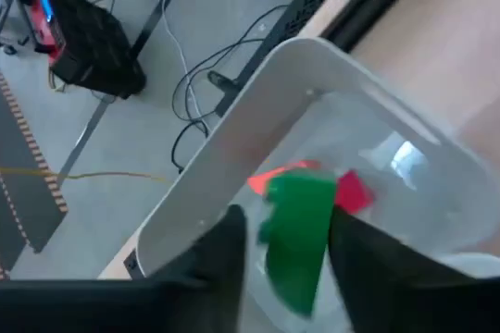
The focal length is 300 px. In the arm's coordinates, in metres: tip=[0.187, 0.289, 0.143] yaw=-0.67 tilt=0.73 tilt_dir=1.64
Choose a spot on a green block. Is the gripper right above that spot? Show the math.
Green block: pixel (298, 240)
Going straight down, the gripper lands at: (285, 221)
Error right in the picture ≈ 0.010 m
Error up in the picture ≈ -0.006 m
Picture right, in the arm's axes = (cos(yaw), sin(yaw)) = (cos(-0.67), sin(-0.67)) = (0.784, -0.621)
Picture up, in the arm's axes = (-sin(yaw), cos(yaw)) = (0.621, 0.784)
Move = error right · picture right + error up · picture up = 0.010 · (0.784, -0.621) + (-0.006) · (0.621, 0.784) = (0.004, -0.011) m
Goal = tip + move = (0.187, 0.289) + (0.004, -0.011) = (0.191, 0.278) m
Length of the move = √(0.004² + (-0.011)²) = 0.012 m
Lined up (within 0.02 m)? 0.012 < 0.02, so yes
